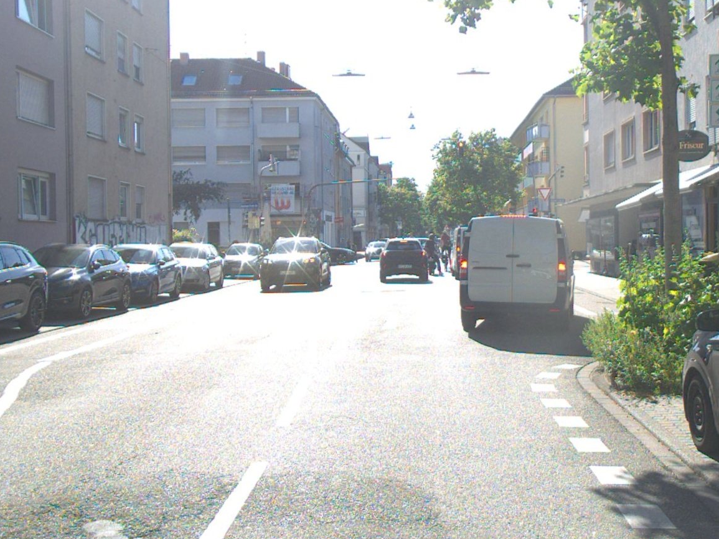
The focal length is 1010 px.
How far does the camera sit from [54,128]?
32.3 meters

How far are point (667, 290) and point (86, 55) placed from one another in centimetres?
2816

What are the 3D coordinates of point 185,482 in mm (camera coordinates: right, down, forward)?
(-1135, 1324, 6718)

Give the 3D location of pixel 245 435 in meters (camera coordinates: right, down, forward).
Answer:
(-0.91, 1.28, 8.23)

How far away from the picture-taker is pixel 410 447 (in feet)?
25.2

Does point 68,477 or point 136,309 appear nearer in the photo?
point 68,477

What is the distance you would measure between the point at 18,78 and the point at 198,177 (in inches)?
1969

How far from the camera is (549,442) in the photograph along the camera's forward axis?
7.90 metres

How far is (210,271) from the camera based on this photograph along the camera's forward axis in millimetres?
33718

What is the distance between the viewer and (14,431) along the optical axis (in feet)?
29.4

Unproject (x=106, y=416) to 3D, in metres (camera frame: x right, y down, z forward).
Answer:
(-2.31, 1.28, 9.42)

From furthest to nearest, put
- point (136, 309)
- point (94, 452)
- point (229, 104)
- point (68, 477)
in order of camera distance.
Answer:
point (229, 104), point (136, 309), point (94, 452), point (68, 477)

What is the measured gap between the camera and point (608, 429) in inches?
331

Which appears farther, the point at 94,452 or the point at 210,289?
the point at 210,289

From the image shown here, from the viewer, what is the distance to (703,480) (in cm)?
671

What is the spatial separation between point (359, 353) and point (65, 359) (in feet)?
13.7

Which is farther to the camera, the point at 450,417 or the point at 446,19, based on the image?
the point at 446,19

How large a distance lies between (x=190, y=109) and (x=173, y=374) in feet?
228

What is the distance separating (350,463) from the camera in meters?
7.21

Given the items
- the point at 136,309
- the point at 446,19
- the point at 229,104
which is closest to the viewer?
the point at 446,19

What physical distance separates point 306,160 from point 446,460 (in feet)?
238

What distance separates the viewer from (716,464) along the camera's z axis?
700cm

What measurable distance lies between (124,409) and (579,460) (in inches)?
180
